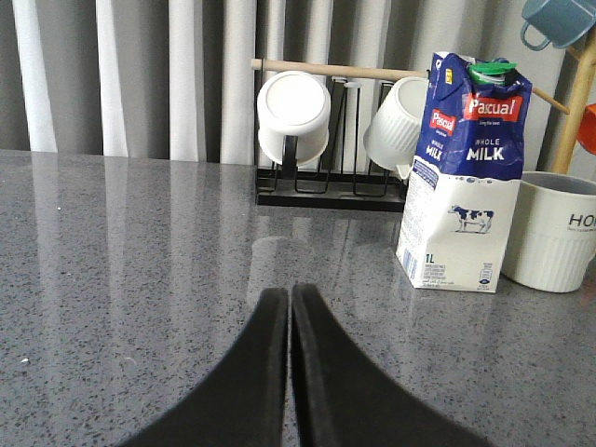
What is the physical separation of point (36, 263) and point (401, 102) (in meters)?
0.41

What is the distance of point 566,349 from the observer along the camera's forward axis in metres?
0.34

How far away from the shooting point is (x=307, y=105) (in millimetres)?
521

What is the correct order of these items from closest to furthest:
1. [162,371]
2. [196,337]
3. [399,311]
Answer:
1. [162,371]
2. [196,337]
3. [399,311]

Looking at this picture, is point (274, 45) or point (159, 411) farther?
point (274, 45)

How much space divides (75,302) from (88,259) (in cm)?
7.4

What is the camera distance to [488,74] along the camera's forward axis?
0.36 metres

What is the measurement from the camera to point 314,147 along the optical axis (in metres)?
0.57

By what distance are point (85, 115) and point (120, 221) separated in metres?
0.33

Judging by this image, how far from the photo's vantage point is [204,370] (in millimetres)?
295

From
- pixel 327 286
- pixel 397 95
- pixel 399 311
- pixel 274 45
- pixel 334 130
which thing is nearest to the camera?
pixel 399 311

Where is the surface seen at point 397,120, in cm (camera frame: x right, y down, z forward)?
(11.5, -9.6, 53.4)

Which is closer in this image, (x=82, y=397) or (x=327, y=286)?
(x=82, y=397)

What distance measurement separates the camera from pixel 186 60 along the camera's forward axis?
0.70m

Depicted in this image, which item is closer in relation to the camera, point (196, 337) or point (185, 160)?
point (196, 337)

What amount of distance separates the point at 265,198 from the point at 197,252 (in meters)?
0.16

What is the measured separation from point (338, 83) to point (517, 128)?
361mm

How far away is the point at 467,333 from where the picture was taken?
1.154ft

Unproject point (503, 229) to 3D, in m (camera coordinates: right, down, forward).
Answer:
(0.172, 0.022, 0.385)

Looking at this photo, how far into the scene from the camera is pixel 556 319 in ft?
1.25

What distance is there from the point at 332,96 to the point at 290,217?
0.780 feet

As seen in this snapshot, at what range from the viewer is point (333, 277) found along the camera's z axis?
16.55 inches

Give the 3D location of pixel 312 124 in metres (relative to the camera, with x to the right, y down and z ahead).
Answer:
(0.016, -0.089, 0.516)
